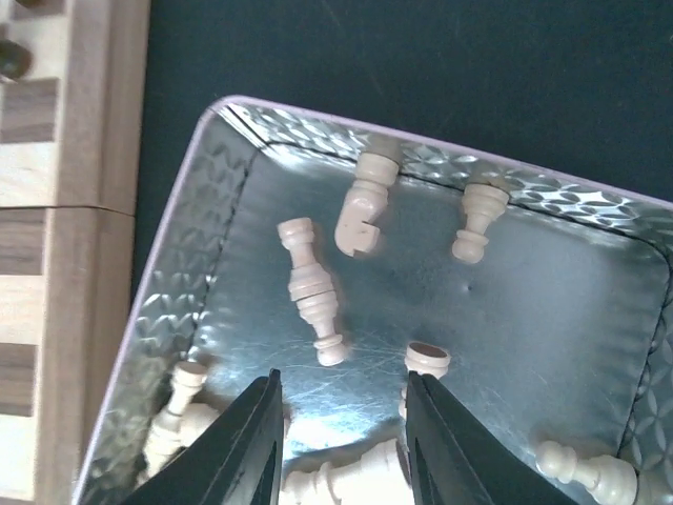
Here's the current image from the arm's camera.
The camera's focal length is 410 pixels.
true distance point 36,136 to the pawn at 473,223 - 19 centimeters
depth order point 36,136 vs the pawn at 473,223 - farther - point 36,136
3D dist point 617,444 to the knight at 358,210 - 13 centimeters
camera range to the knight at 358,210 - 15 centimeters
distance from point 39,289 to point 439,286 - 17 centimeters
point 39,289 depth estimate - 17 centimeters
